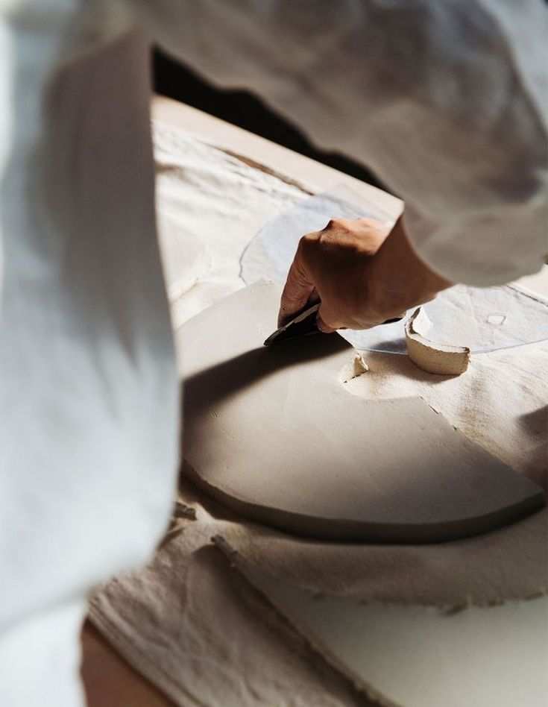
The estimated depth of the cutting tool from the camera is 0.976 metres.
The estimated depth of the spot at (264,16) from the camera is 0.593 metres.
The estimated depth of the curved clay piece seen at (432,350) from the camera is 0.987 metres.
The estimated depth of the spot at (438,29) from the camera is 0.601 metres.
